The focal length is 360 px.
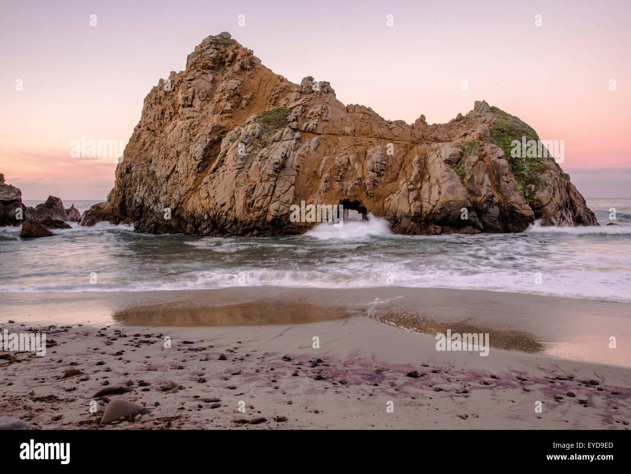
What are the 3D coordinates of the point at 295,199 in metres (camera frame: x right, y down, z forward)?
(-1.21, -2.23, 21.61)

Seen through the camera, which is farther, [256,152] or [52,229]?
[52,229]

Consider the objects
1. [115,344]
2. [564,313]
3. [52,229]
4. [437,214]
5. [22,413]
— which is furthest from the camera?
[52,229]

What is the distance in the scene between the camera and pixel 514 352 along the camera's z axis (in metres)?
5.20

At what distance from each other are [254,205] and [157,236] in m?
7.67

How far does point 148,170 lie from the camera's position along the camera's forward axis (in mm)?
27456

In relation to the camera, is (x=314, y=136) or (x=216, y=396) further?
(x=314, y=136)

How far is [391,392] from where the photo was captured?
3.74 meters

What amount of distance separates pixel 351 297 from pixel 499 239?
42.5 feet

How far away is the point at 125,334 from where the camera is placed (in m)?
6.24

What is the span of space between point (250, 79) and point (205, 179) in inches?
363

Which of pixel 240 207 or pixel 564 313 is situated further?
pixel 240 207

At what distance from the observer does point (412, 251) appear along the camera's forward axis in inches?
610

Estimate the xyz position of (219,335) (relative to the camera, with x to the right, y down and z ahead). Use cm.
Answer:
(-166, 169, 618)

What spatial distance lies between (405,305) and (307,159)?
15.8 metres

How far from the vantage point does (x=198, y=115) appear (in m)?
26.2

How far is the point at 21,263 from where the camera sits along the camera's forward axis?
14556 millimetres

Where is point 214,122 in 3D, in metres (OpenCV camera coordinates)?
(-7.02, -8.01, 25.07)

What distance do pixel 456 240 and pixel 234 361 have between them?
16.1 meters

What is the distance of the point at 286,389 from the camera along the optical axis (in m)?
3.76

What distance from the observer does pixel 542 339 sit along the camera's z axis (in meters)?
5.89

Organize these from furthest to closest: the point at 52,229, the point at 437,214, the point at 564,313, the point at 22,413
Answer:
1. the point at 52,229
2. the point at 437,214
3. the point at 564,313
4. the point at 22,413
